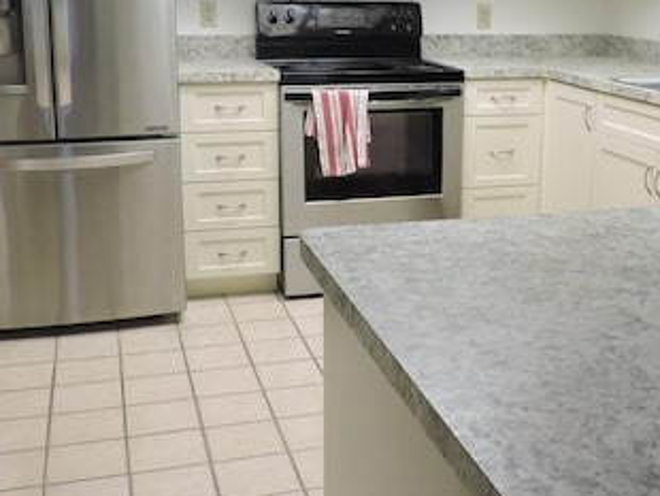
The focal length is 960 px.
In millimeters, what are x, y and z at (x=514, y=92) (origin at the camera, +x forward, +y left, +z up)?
(3933, -772, 651)

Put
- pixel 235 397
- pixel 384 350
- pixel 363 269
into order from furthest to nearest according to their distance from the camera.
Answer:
1. pixel 235 397
2. pixel 363 269
3. pixel 384 350

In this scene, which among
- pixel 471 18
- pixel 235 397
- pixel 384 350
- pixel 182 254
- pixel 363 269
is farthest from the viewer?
pixel 471 18

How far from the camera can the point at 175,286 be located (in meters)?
3.59

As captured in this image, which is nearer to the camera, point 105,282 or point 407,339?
point 407,339

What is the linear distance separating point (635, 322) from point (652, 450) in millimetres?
285

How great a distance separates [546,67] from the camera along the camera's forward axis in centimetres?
396

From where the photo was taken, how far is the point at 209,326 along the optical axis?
3.62 meters

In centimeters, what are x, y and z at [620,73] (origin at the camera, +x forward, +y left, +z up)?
(377, -118, 71)

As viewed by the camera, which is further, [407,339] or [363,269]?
[363,269]

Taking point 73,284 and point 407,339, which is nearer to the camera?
point 407,339

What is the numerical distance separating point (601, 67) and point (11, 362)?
2607 mm

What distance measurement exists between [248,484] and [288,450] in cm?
20

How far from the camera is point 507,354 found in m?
0.91

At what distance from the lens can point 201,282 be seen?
3.88 m

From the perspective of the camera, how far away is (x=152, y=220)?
350cm

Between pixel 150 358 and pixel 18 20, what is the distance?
1.19 meters

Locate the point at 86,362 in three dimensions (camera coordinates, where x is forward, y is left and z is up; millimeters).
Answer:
(3315, 798, -373)

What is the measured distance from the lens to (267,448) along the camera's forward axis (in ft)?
8.80

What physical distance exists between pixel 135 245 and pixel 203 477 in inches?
47.0

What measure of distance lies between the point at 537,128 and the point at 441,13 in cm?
77

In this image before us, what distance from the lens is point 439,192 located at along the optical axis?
394 cm

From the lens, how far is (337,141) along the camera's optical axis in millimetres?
3654
